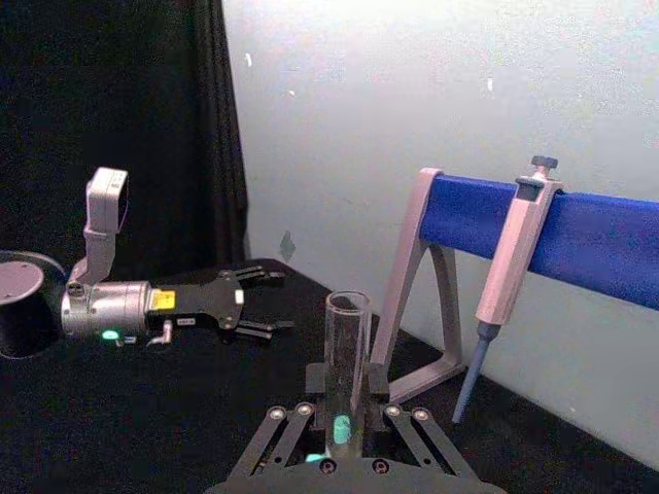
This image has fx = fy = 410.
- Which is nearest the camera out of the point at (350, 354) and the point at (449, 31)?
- The point at (350, 354).
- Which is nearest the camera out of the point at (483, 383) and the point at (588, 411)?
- The point at (588, 411).
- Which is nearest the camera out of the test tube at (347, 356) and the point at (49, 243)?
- The test tube at (347, 356).
